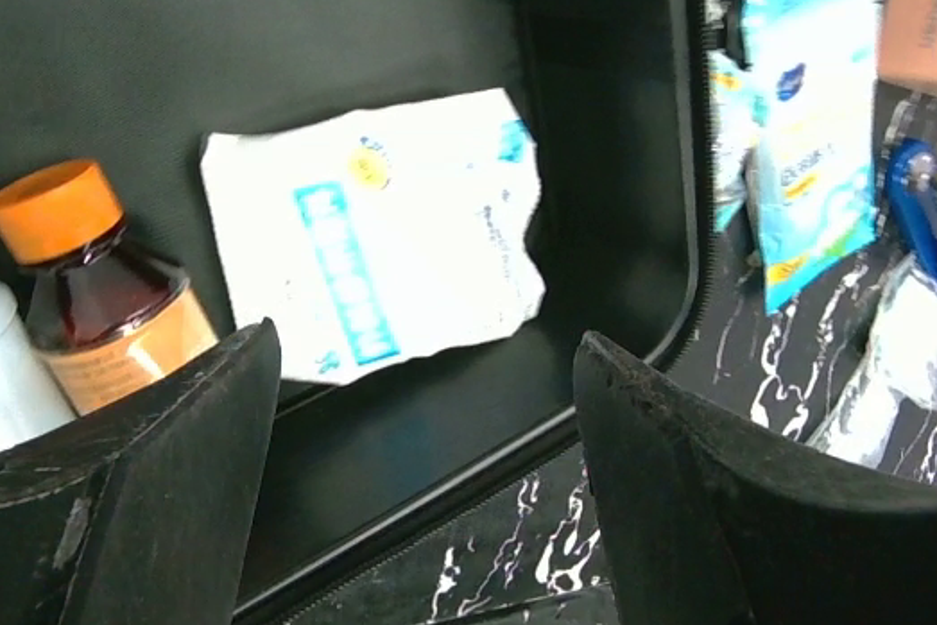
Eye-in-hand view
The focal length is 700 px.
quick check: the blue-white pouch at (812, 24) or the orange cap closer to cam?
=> Going with the orange cap.
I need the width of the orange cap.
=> roughly 28 mm
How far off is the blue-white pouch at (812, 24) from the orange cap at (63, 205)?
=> That's roughly 328 mm.
